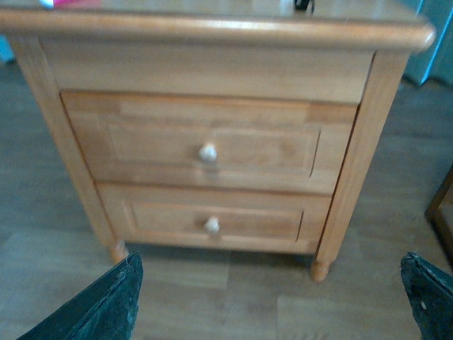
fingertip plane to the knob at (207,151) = 32.0 cm
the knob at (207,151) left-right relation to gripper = left
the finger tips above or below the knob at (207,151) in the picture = below
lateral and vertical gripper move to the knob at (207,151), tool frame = left: 5.4 cm and down: 10.0 cm
